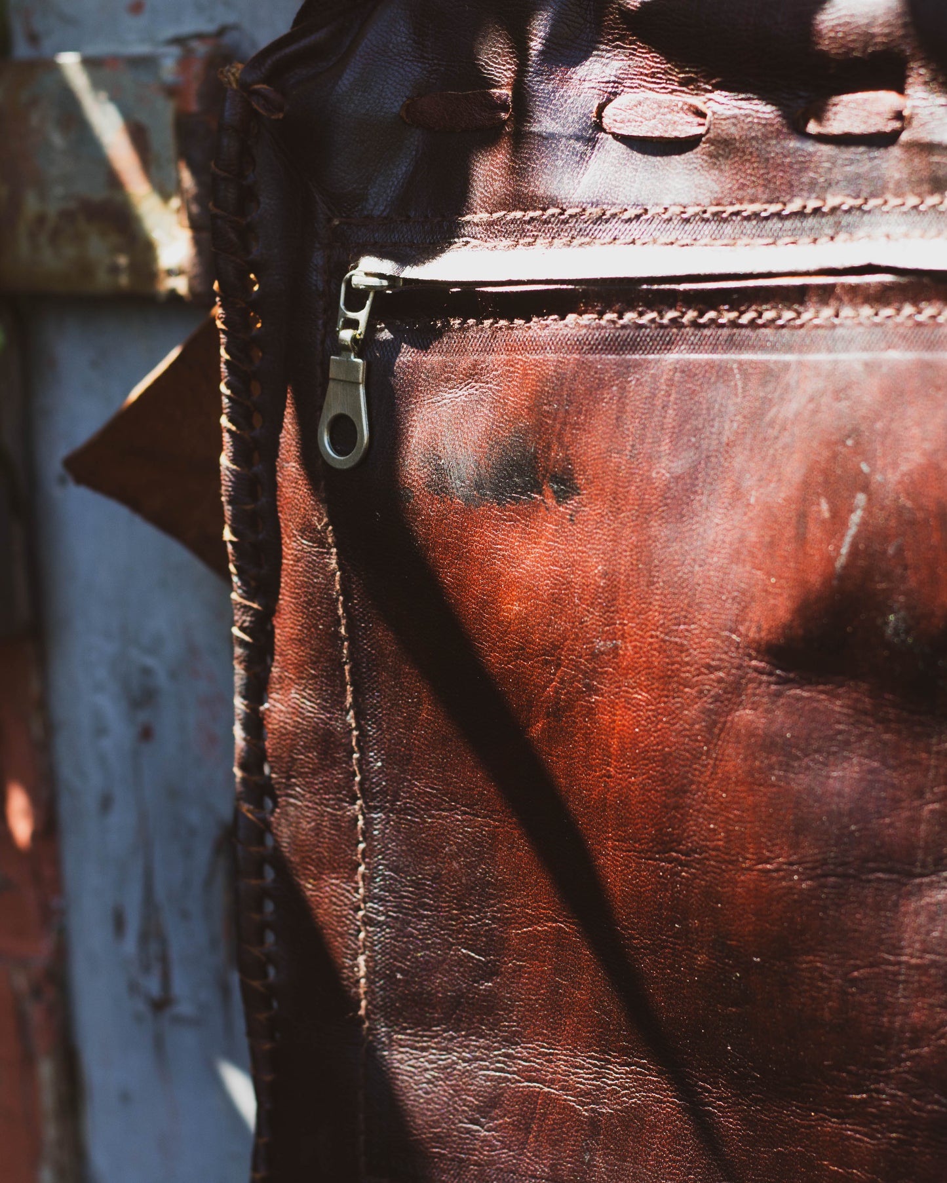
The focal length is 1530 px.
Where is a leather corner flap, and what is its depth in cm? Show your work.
Pixel: (167, 450)
Endpoints: (164, 532), (210, 317)
Size in the image = √((210 − 164)² + (532 − 317)²) = 220 px
Real size ≈ 5.0 cm
Distance = focal length × real size ÷ size in the image = 1530 × 5.0 ÷ 220 = 34.8 cm
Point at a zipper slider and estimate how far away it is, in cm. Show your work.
Pixel: (349, 376)
Endpoints: (337, 466), (364, 272)
Size in the image = √((364 − 337)² + (466 − 272)²) = 196 px
Real size ≈ 3.7 cm
Distance = focal length × real size ÷ size in the image = 1530 × 3.7 ÷ 196 = 28.9 cm
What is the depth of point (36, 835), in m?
0.431
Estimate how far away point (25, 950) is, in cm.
44.3
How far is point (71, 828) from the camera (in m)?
0.433
